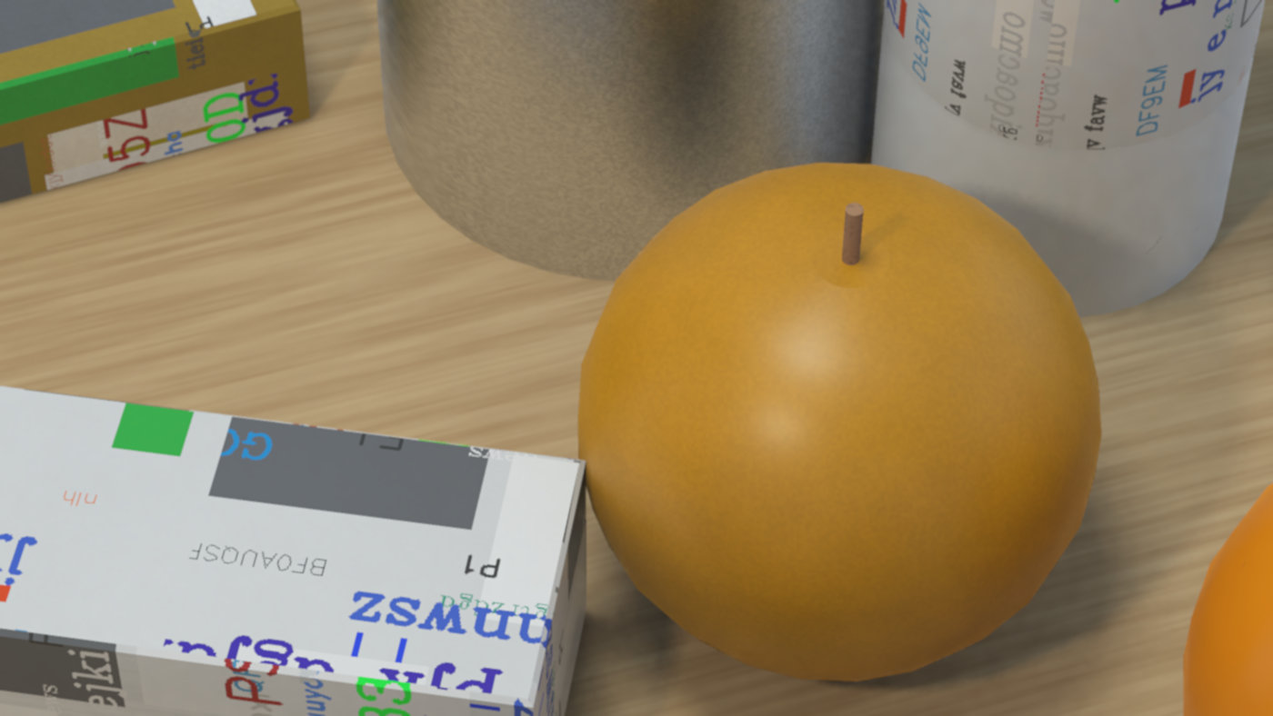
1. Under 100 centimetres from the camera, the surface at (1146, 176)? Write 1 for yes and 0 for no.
1
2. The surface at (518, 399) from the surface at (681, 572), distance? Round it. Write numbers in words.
Eight centimetres
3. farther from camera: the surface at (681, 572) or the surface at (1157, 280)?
The surface at (1157, 280)
